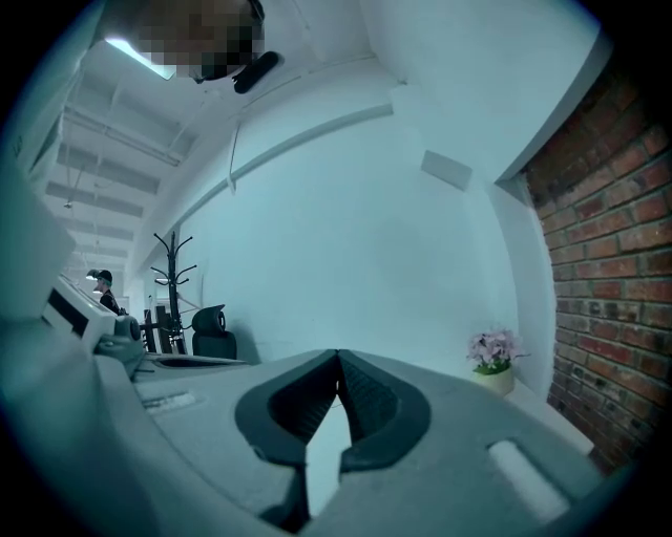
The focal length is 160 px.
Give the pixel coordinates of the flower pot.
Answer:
(491, 359)

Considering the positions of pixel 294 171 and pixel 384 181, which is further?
pixel 294 171

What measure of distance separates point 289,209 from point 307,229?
0.199 m

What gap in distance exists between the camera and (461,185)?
60.0cm

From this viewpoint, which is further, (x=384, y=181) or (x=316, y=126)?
(x=316, y=126)

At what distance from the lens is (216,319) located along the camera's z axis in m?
0.724

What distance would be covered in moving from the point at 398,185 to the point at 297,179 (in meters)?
0.617

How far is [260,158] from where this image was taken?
1.030m

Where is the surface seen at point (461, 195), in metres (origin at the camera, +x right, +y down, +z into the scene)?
(0.612, -0.357, 0.628)

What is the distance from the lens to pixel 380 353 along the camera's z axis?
26.51 inches

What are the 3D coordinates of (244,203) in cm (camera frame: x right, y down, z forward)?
(-71.2, -48.8, 106.5)

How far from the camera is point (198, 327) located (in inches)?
31.07

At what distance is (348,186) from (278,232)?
488mm

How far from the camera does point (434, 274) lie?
2.109ft

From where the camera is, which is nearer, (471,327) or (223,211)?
(471,327)

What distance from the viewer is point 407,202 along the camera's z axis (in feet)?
2.327

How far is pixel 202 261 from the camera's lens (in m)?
1.178

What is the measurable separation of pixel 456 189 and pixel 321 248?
0.757m
